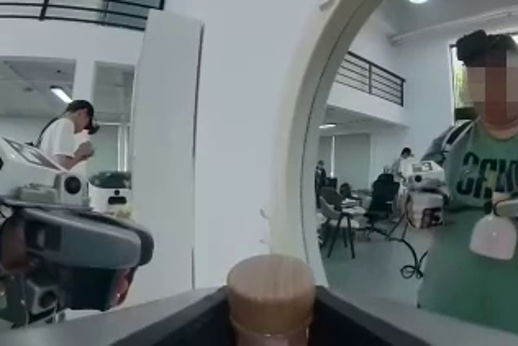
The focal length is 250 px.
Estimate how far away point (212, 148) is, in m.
0.787
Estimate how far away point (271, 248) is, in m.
0.432
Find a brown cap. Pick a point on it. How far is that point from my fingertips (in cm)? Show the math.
Where the fingertips would meet: pixel (259, 286), depth ≈ 10.7 cm
Brown cap: pixel (268, 289), depth ≈ 9.5 cm
Forward = object depth − fingertip depth = 9.5 − 10.7 = -1.2 cm
Right of the fingertips ≈ 0.4 cm
Down from the fingertips ≈ -0.5 cm
Straight-line distance = √(forward² + right² + down²) = √((-1.2)² + 0.4² + (-0.5)²) = 1.4 cm
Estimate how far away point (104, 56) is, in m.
2.278
